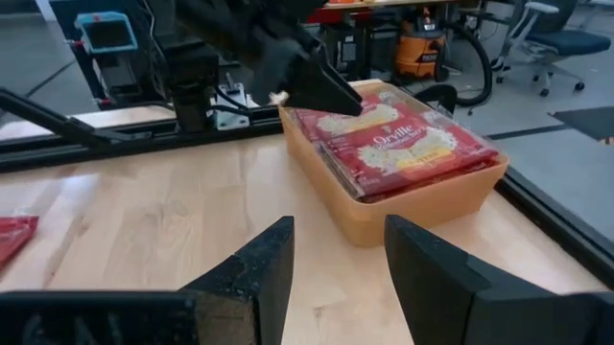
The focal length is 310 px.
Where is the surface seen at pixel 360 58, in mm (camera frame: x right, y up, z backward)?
(440, 982, -2632)

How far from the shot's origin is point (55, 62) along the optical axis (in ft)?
11.514

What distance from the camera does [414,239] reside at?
8.3cm

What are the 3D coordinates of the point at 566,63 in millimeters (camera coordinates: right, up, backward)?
(2678, 1145, -3173)

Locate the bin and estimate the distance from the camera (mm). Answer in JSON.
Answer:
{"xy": [422, 205], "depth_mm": 291}

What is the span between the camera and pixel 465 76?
2.969 m

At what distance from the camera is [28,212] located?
0.364 metres

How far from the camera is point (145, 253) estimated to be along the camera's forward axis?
12.19 inches

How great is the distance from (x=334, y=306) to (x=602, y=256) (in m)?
0.247

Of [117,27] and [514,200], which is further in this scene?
[117,27]

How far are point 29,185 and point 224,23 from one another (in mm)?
362

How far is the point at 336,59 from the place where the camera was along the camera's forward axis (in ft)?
8.641

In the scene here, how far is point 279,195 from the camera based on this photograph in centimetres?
37.8

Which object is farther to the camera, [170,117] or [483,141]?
[170,117]

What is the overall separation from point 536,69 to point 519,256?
10.668 ft

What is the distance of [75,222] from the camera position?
348 millimetres

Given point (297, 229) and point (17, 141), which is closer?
point (297, 229)

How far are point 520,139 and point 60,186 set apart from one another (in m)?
2.370
